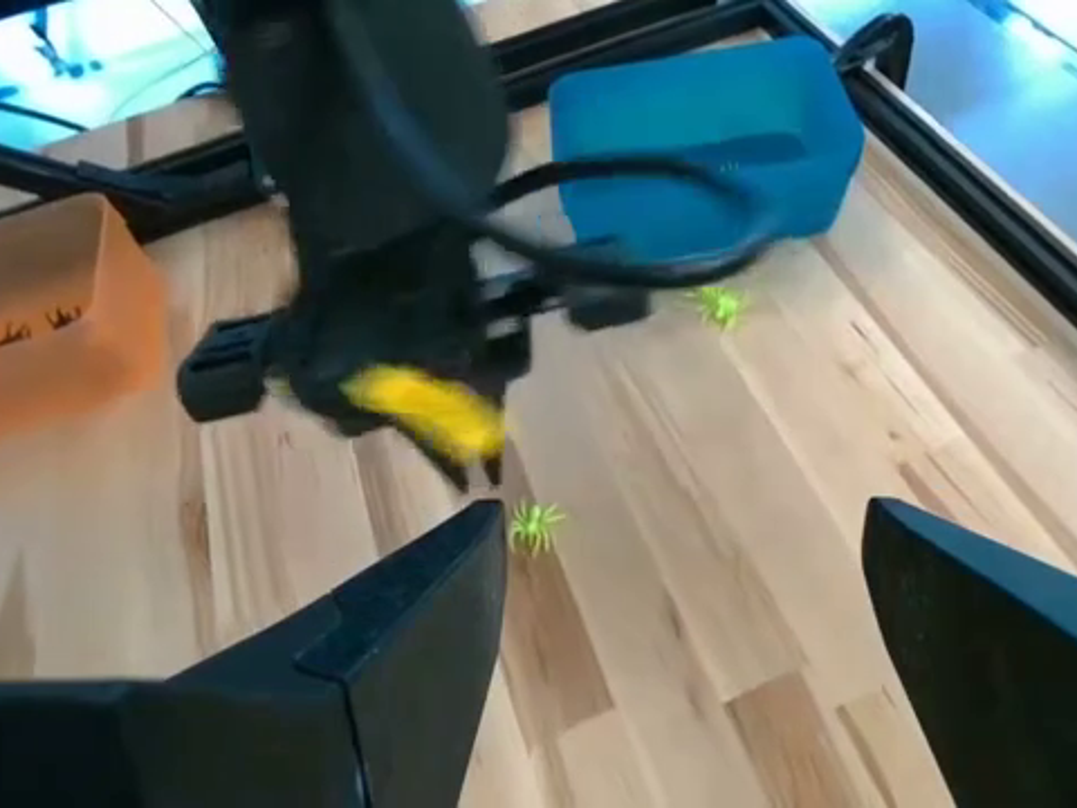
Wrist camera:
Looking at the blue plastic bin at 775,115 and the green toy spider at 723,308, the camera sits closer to the green toy spider.
